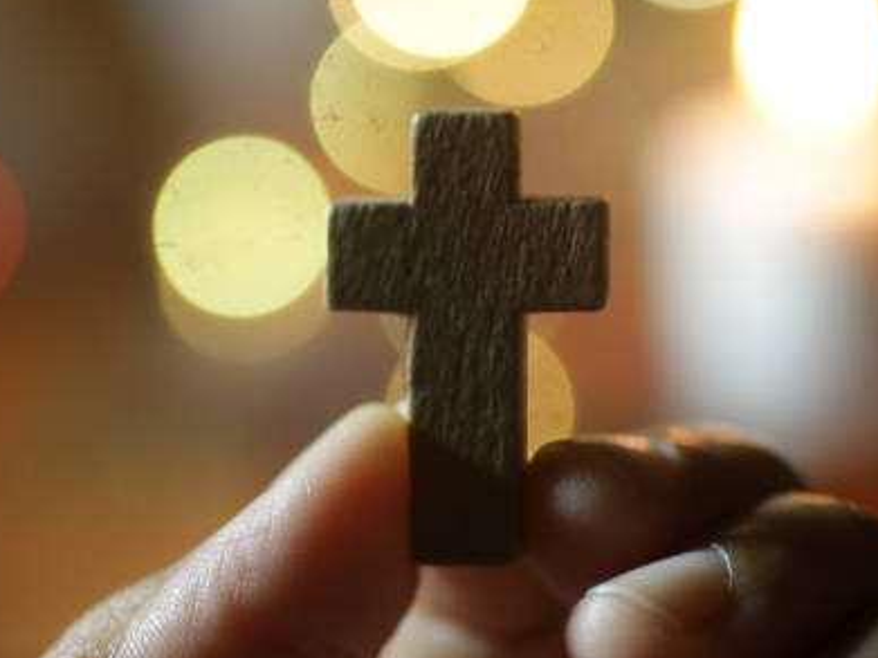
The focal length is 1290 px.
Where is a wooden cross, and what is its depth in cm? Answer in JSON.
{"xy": [468, 315], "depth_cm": 9.8}
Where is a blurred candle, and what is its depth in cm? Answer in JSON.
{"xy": [782, 203], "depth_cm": 25.7}
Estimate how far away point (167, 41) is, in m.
0.257
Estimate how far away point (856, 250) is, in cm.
24.9
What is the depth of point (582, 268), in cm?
9.7
